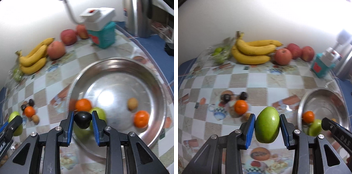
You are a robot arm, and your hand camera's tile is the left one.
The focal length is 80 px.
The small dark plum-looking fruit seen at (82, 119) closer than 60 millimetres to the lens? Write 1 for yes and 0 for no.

0

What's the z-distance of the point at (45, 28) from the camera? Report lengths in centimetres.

28.7 centimetres

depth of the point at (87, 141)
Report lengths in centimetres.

14.5 centimetres

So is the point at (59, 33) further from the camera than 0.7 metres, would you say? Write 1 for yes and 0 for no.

0

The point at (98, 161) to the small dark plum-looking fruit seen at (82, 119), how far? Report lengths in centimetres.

13.3 centimetres

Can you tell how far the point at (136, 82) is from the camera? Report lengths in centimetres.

18.3 centimetres

